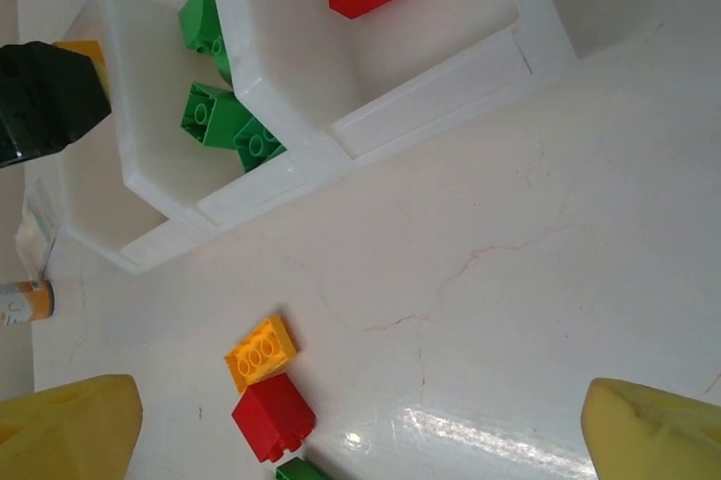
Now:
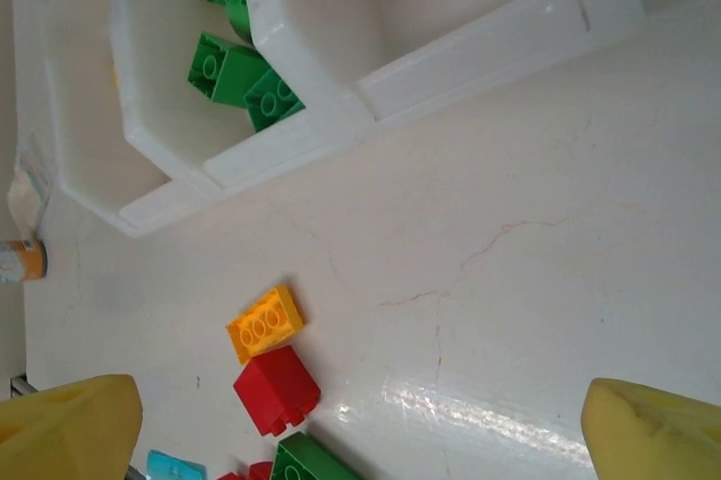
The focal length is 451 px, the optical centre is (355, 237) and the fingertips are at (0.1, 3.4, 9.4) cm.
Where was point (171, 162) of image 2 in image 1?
[167, 203]
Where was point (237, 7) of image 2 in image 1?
[224, 58]
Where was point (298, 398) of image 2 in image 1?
[294, 424]
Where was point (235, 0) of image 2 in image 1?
[222, 52]
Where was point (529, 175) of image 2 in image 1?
[493, 203]
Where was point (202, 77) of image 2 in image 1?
[194, 123]
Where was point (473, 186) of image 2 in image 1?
[444, 216]
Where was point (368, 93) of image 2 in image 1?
[342, 135]
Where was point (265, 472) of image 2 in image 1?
out of view
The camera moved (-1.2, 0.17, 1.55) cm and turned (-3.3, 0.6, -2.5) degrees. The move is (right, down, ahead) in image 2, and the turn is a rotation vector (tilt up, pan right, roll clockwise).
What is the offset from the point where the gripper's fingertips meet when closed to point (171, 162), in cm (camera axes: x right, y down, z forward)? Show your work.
In image 1: (167, 203)
Lens distortion: small
Without the rotation = (167, 203) rotated by (3.3, -0.6, 2.5) degrees = (162, 168)
Disparity in x = 162 - 171 = -9 px, too small to triangulate
Depth: about 26.8 cm
Right of the camera = (x - centre x) * depth / focal length = (171 - 355) * 26.8 / 451 = -10.9 cm
Down from the camera = (y - centre y) * depth / focal length = (162 - 237) * 26.8 / 451 = -4.5 cm
Offset = (right, down, depth) - fingertips = (-10.9, -4.5, 26.8) - (0.1, 3.4, 9.4) = (-11.0, -7.9, 17.4) cm
Would the fingertips close on that exact spot? no
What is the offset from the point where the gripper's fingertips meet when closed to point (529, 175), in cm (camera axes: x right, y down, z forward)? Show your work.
In image 1: (493, 203)
Lens distortion: small
Without the rotation = (493, 203) rotated by (3.3, -0.6, 2.5) degrees = (491, 183)
Disparity in x = 491 - 529 = -38 px
Pixels from centre = 491 - 355 = 136 px
Depth = (focal length * move right - pixels from centre * move ahead) / disparity = (451 * (-1.2) - 136 * 1.55) / (-38) = (-541.2 - 210.8) / (-38) = -752 / (-38) = 19.8 cm
Right of the camera = (x - centre x) * depth / focal length = (529 - 355) * 19.8 / 451 = 7.6 cm
Down from the camera = (y - centre y) * depth / focal length = (175 - 237) * 19.8 / 451 = -2.7 cm
Offset = (right, down, depth) - fingertips = (7.6, -2.7, 19.8) - (0.1, 3.4, 9.4) = (7.5, -6.1, 10.4) cm
Would the fingertips close on that exact spot? no
